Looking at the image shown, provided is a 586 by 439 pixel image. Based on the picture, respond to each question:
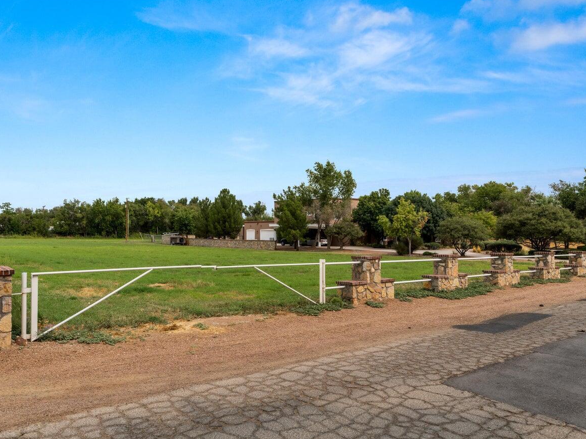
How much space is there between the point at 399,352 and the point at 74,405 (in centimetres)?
403

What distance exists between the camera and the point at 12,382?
485cm

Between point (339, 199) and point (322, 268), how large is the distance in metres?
37.9

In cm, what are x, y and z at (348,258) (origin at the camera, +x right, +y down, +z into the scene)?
(367, 262, 3025)

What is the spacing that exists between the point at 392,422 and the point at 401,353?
2406mm

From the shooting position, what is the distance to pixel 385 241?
5132cm

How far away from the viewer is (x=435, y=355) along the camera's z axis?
6022 mm

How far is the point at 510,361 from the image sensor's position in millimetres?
5734

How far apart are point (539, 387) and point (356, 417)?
2.18 meters

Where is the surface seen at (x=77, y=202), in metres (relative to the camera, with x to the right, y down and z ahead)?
(-38.13, -2.94, 78.80)

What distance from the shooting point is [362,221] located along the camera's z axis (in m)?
51.0

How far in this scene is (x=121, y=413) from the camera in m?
3.97

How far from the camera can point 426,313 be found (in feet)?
32.0

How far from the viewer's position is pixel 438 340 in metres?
6.99

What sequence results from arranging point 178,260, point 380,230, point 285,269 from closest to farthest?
1. point 285,269
2. point 178,260
3. point 380,230

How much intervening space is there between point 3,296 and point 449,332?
6.73 m

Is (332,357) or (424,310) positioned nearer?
(332,357)

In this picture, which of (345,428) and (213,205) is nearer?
(345,428)

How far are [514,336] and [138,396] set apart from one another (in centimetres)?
584

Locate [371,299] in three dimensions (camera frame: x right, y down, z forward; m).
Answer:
(1.86, 1.90, 10.80)

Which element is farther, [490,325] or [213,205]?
[213,205]

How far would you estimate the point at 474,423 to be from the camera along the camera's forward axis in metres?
3.83

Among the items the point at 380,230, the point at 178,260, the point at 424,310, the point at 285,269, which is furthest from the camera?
the point at 380,230
